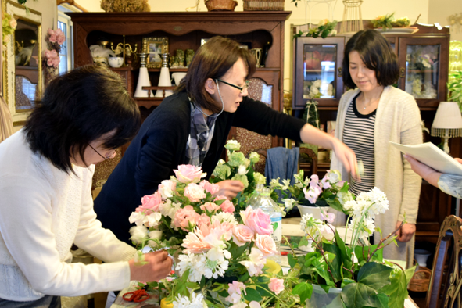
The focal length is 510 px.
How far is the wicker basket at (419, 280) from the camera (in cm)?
364.5
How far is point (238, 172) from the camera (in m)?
1.789
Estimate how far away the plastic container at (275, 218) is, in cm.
178.6
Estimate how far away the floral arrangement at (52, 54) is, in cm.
388.9
